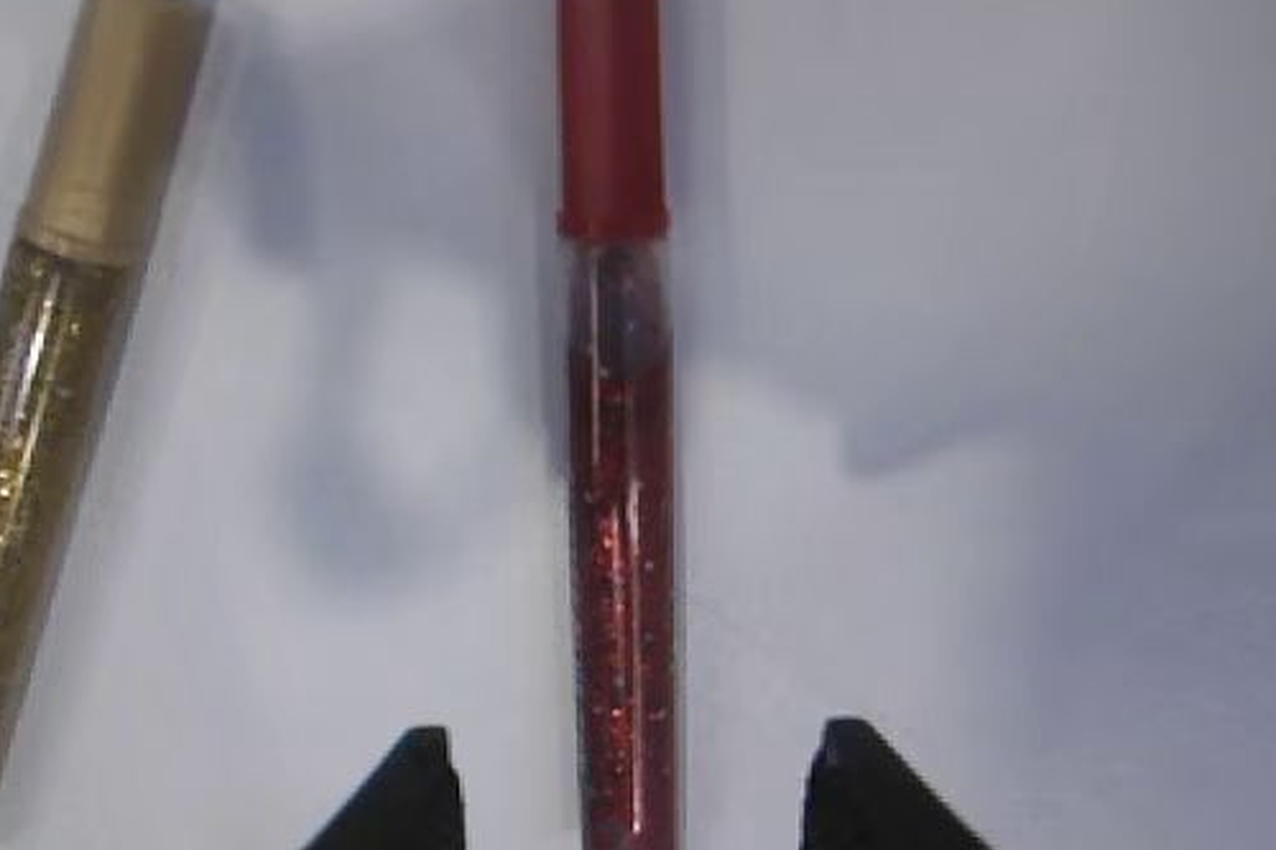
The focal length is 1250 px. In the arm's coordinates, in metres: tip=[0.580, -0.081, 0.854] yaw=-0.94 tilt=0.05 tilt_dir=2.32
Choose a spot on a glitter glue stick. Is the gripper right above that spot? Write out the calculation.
Glitter glue stick: at (90, 210)
Going straight down, the gripper lands at: (635, 546)
Gap right in the image ≈ -0.066 m
Gap up in the image ≈ 0.041 m
Image right, in the arm's axes = (cos(yaw), sin(yaw)) = (cos(-0.94), sin(-0.94)) = (0.590, -0.808)
Image up, in the arm's axes = (-sin(yaw), cos(yaw)) = (0.808, 0.590)
Move = gap right × image right + gap up × image up = -0.066 × (0.590, -0.808) + 0.041 × (0.808, 0.590) = (-0.006, 0.078) m
Target = tip + move = (0.580, -0.081) + (-0.006, 0.078) = (0.574, -0.003) m
Distance to move = √((-0.006)² + 0.078²) = 0.078 m
Lined up (within 0.02 m)? 0.078 ≥ 0.02, so no
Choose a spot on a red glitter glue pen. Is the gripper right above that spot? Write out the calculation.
Red glitter glue pen: at (613, 218)
Going straight down, the gripper lands at: (635, 546)
Gap right in the image ≈ -0.004 m
Gap up in the image ≈ 0.041 m
Image right, in the arm's axes = (cos(yaw), sin(yaw)) = (cos(-0.94), sin(-0.94)) = (0.590, -0.808)
Image up, in the arm's axes = (-sin(yaw), cos(yaw)) = (0.808, 0.590)
Move = gap right × image right + gap up × image up = -0.004 × (0.590, -0.808) + 0.041 × (0.808, 0.590) = (0.031, 0.027) m
Target = tip + move = (0.580, -0.081) + (0.031, 0.027) = (0.611, -0.054) m
Distance to move = √(0.031² + 0.027²) = 0.041 m
Lined up (within 0.02 m)? 0.041 ≥ 0.02, so no
